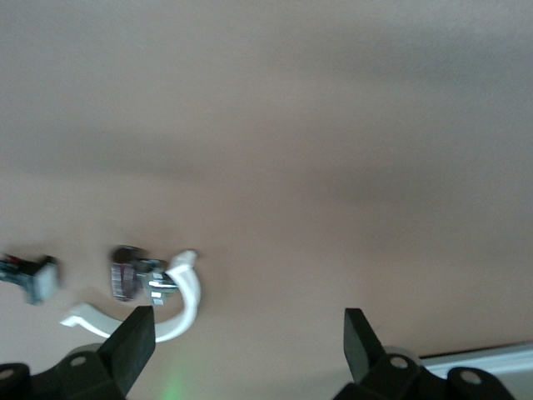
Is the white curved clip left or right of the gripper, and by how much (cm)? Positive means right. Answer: -22.1
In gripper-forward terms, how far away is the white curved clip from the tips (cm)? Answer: 22.7
